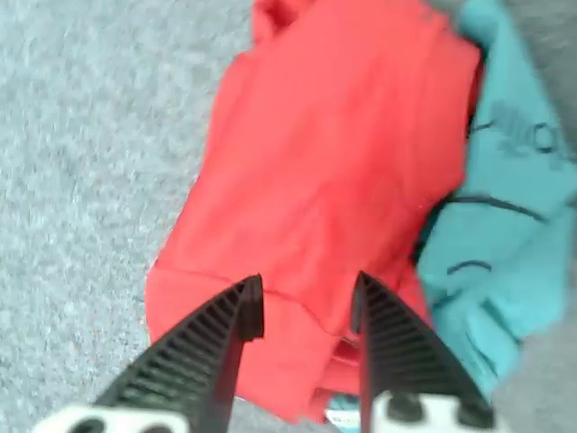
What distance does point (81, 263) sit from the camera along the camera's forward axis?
0.891ft

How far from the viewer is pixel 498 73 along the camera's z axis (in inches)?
6.58

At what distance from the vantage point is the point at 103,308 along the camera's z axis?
0.886ft

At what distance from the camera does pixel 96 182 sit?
26.2cm

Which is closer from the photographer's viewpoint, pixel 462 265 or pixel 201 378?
pixel 201 378

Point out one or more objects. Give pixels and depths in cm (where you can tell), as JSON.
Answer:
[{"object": "red shirt", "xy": [343, 152]}, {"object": "teal shirt", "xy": [505, 198], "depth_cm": 16.9}]

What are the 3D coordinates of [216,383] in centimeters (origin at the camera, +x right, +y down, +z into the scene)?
(-1.5, 3.6, 8.7)

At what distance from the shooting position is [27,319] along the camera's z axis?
28.9 centimetres

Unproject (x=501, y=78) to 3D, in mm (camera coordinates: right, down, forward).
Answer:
(88, -57, 167)

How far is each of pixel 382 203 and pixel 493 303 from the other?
2.49 inches

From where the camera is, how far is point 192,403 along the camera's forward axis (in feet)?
0.27

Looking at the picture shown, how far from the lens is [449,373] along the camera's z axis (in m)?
0.09

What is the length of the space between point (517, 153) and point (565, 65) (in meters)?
0.06

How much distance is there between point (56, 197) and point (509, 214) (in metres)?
0.27

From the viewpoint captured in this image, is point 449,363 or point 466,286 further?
point 466,286

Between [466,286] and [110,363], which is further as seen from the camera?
[110,363]

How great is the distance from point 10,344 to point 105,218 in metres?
0.13

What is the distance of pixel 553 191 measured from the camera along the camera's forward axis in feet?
0.55
